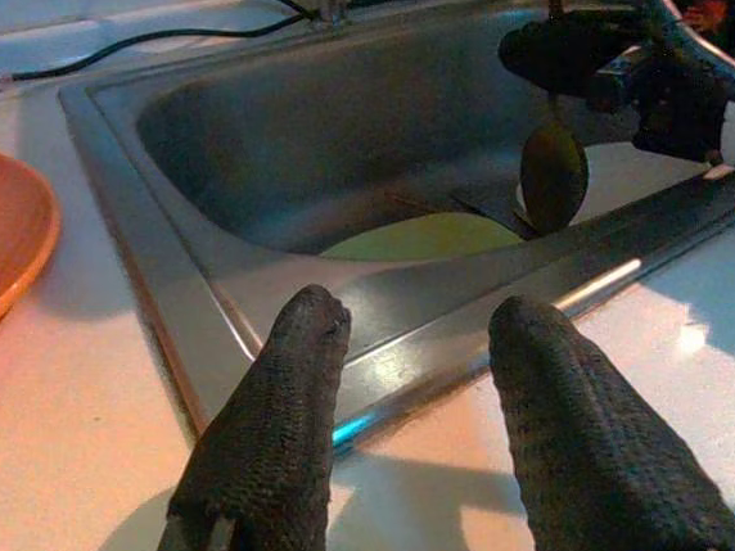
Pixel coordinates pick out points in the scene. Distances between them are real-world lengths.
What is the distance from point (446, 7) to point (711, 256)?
1.511ft

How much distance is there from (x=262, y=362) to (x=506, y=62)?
224mm

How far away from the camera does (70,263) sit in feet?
0.645

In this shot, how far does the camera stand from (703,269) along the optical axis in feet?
0.543

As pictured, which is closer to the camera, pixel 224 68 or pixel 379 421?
pixel 379 421

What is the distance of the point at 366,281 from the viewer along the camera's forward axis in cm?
16.9

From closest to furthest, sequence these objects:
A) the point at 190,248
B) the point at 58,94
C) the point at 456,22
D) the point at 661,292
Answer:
the point at 661,292, the point at 190,248, the point at 58,94, the point at 456,22

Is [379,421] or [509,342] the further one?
[379,421]

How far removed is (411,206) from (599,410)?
0.490m

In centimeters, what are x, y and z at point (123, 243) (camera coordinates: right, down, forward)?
(-9.6, -1.2, 20.3)

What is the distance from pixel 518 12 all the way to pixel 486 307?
0.481 meters

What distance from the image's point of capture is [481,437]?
0.121 metres

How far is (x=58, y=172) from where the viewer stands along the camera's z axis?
0.274m

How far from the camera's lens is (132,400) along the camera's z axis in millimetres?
138

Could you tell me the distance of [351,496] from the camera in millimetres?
112

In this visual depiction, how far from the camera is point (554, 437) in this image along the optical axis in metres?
0.068

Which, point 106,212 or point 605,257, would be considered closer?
point 605,257

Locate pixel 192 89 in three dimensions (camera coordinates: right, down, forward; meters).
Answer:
(-0.138, -0.145, 0.406)

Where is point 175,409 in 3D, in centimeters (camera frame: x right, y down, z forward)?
(-5.1, 3.5, 13.5)

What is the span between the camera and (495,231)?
48.6 centimetres

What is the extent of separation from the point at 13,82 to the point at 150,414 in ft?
1.342

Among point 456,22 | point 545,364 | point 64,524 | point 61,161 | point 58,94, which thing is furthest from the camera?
point 456,22

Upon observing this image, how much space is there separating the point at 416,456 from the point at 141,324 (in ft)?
0.321
